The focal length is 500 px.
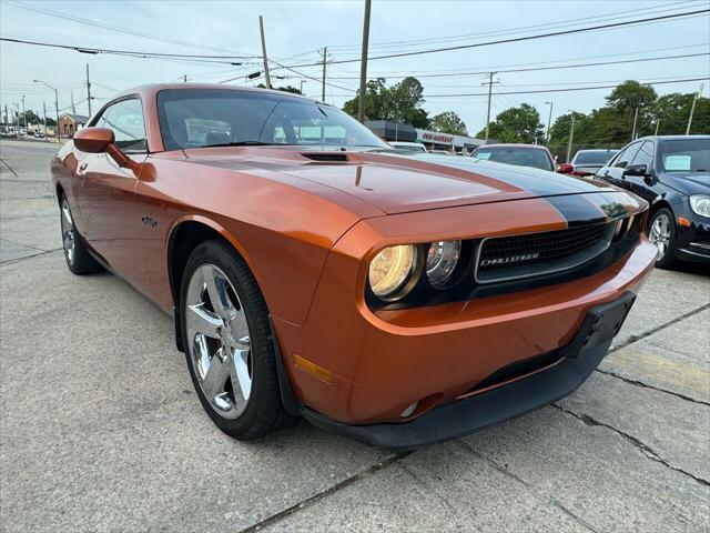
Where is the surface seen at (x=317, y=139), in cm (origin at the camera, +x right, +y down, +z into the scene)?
(-21, -73, 289)

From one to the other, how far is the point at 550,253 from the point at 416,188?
50cm

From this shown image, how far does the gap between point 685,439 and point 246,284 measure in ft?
6.14

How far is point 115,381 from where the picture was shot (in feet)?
7.86

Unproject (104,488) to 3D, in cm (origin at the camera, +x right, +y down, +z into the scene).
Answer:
(-83, 73, 167)

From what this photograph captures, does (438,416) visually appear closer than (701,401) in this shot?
Yes

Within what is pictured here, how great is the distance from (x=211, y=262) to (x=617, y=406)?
6.22 ft

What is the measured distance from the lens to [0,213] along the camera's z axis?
7824mm

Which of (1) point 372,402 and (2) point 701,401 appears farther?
(2) point 701,401

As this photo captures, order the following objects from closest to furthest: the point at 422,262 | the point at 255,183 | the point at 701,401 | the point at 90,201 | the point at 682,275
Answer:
the point at 422,262 < the point at 255,183 < the point at 701,401 < the point at 90,201 < the point at 682,275

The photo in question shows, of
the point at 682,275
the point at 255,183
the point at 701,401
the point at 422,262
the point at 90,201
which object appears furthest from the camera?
the point at 682,275

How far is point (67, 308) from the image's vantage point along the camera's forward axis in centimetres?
343

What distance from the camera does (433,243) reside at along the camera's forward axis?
138 centimetres

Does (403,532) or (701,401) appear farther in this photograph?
(701,401)

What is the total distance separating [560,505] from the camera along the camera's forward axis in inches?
64.1

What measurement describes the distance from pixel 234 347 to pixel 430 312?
0.81m

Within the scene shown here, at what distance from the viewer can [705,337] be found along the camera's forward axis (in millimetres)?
3240

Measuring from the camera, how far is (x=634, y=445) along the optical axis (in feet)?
6.54

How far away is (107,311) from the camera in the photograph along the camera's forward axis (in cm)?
337

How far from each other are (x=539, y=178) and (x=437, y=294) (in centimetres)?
84

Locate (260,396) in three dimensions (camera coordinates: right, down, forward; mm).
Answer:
(-321, 440, 1700)

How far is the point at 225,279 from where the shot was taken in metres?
1.80

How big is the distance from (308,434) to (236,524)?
51 cm
